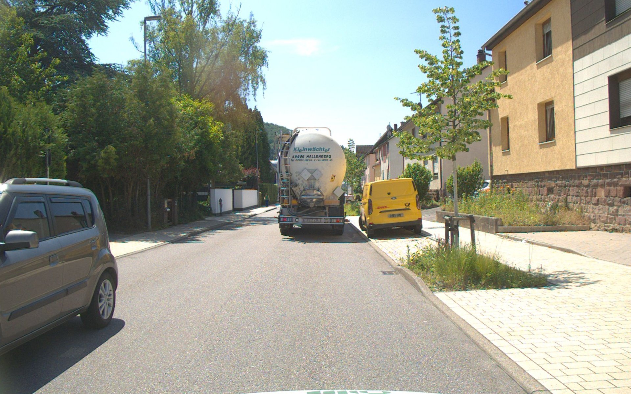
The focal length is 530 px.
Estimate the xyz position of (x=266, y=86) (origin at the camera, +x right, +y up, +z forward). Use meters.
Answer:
(-4.08, 7.74, 40.10)

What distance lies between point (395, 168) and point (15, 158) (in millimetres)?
52189

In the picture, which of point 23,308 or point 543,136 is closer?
point 23,308

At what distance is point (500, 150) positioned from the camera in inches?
942

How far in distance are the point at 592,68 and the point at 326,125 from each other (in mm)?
8603

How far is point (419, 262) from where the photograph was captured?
10504 millimetres

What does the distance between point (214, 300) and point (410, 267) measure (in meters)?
4.32

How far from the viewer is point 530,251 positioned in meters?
12.1

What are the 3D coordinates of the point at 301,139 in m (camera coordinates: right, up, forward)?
(-0.65, 1.82, 18.54)

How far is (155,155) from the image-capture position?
777 inches

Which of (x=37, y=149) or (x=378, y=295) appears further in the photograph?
(x=37, y=149)

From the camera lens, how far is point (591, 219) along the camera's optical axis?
16.2 m

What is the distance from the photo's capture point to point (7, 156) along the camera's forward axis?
465 inches

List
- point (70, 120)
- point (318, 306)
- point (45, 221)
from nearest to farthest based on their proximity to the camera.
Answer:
point (45, 221), point (318, 306), point (70, 120)

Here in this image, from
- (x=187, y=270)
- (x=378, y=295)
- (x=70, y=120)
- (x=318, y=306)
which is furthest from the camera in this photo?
(x=70, y=120)

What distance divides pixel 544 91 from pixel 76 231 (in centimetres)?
1749

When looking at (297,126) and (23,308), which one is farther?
(297,126)

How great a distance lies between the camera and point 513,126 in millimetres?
22186

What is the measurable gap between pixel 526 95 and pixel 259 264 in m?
13.9

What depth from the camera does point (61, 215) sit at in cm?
559

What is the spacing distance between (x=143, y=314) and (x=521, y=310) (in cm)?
482

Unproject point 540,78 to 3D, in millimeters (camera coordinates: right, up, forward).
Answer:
(7998, 3993, 19306)

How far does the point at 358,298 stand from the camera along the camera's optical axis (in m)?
7.94
